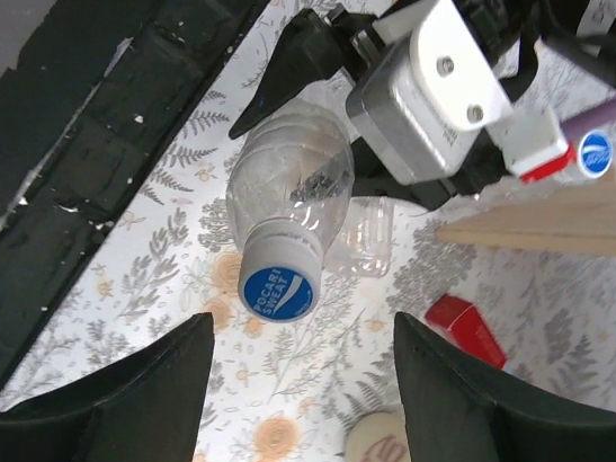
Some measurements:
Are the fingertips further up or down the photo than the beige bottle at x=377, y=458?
Up.
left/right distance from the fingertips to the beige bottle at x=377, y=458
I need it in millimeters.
Right 68 millimeters.
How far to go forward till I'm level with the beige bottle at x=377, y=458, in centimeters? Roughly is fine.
5 centimeters.
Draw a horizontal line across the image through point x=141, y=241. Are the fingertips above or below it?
Below.
